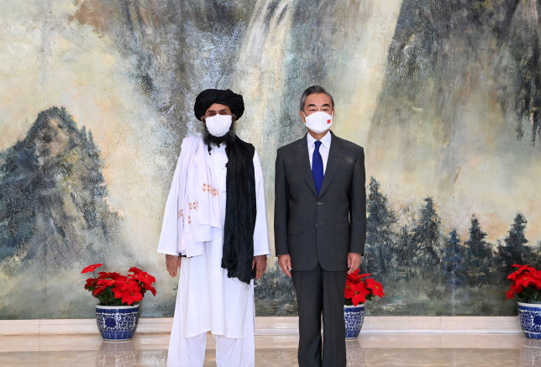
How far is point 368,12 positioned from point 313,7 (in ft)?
1.69

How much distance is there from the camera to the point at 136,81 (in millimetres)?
6923

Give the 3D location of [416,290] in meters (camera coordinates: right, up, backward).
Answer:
(1.37, -1.01, -6.97)

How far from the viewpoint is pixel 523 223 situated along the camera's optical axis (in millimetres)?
7037

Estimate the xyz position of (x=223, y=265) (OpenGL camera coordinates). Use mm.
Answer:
(-269, -475, -4269)

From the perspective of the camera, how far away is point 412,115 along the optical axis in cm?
701

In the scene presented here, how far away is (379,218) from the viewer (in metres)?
6.98

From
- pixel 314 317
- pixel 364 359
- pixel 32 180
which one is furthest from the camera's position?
pixel 32 180

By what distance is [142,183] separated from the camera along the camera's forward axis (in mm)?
6947

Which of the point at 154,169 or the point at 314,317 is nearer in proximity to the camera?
the point at 314,317

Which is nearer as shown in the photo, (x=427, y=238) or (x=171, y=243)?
(x=171, y=243)

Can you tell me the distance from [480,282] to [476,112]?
1.59 metres

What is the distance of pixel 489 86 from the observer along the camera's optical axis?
23.1 feet

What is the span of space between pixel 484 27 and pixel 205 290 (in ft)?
13.6

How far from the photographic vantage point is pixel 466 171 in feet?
23.0

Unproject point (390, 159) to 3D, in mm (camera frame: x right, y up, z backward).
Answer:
(1123, 220, -6994)

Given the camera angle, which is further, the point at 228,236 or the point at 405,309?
the point at 405,309

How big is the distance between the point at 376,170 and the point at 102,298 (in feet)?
9.09

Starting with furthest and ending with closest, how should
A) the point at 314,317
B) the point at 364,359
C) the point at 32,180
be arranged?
the point at 32,180, the point at 364,359, the point at 314,317

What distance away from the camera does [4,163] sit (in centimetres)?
682

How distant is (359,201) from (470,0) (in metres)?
3.58

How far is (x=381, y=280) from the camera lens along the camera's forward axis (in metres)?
6.96

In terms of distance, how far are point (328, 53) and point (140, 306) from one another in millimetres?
2945
